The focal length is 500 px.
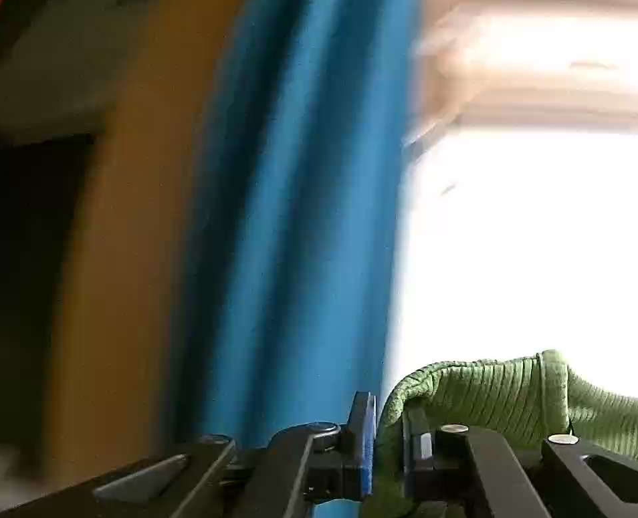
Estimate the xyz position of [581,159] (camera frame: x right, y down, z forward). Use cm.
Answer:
(70.7, -28.3, 122.7)

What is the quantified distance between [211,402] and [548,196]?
1.08 metres

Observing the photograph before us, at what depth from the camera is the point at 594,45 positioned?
1.19m

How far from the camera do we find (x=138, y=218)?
2.156 ft

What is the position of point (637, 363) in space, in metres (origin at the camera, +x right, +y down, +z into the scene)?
(0.759, 0.246, 1.018)

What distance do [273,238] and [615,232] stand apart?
3.382 feet

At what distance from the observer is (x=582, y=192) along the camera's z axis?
119.8cm

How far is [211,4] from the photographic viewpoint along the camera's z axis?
2.501ft

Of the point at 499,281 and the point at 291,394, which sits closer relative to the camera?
the point at 291,394

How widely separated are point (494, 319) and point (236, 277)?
0.86m

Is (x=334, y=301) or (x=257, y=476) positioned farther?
(x=334, y=301)

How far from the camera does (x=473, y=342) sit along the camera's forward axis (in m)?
1.16

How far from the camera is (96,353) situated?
2.007 ft

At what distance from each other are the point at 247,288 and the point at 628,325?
1.01 meters

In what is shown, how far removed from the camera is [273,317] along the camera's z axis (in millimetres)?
488

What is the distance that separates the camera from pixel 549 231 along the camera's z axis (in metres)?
1.19

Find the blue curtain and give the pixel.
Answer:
[304,146]

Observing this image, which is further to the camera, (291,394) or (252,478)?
(291,394)
